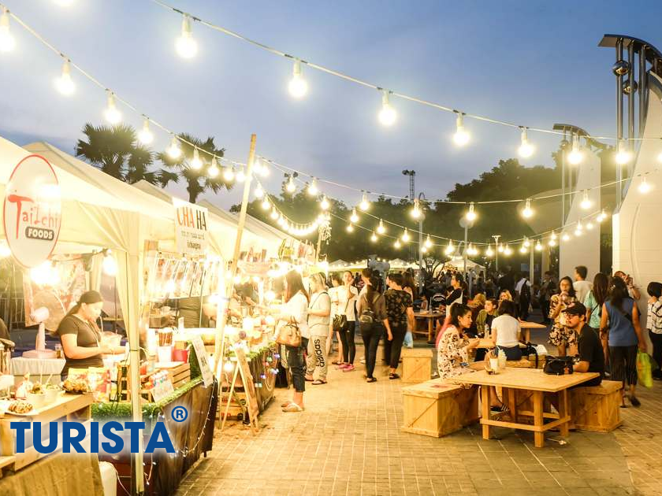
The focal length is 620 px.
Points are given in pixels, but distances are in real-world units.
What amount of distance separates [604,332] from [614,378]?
977 millimetres

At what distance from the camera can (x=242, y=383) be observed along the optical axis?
7492 millimetres

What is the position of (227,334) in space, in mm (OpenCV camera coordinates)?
(-1301, 1092, 7734)

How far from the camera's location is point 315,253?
740 inches

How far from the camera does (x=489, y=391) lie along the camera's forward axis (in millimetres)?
7087

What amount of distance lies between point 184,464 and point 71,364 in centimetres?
138

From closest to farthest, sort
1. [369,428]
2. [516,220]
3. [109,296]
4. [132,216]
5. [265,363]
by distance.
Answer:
[132,216]
[369,428]
[265,363]
[109,296]
[516,220]

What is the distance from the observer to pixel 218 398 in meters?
6.74

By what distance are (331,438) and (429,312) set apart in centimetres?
1048

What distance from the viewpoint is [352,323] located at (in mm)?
12847

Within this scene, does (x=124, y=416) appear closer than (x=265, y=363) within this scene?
Yes

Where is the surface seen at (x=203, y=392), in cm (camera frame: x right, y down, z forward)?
(-124, 141, 601)

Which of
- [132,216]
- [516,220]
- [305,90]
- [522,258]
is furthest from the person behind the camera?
[522,258]

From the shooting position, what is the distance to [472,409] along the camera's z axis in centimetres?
765

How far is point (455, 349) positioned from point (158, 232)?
4.42m

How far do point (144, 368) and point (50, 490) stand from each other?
169cm

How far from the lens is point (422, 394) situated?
7.00 meters

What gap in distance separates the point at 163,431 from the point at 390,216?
42117mm

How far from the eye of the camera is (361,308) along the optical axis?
11247 mm

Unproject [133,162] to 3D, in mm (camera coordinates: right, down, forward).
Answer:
(-8167, -3533, 25425)

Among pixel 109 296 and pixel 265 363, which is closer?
pixel 265 363

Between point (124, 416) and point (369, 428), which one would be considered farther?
point (369, 428)

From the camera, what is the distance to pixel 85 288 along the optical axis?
842 cm
